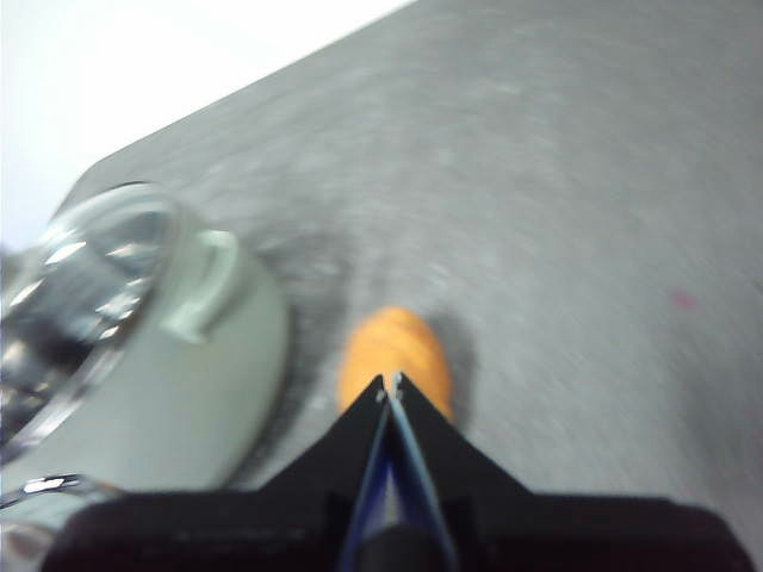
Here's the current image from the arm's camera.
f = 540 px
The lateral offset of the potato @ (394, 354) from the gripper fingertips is 0.2 centimeters right.
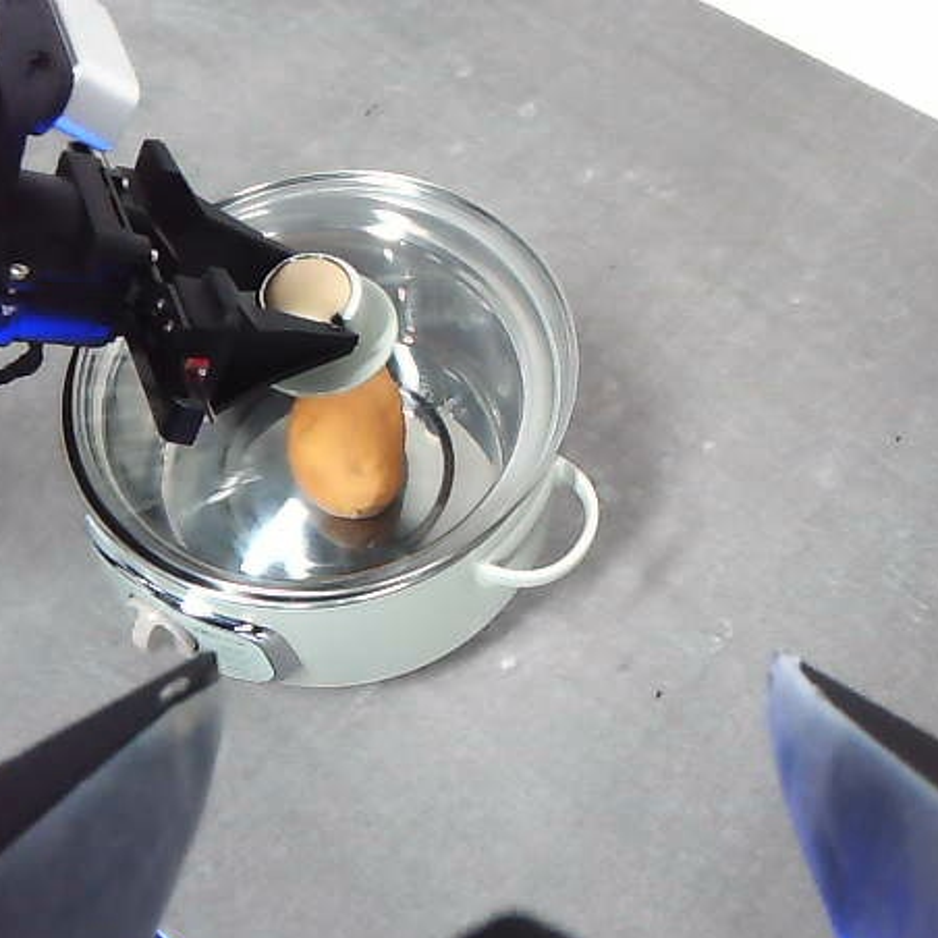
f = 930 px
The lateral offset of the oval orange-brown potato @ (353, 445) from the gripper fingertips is 7.3 centimeters left.
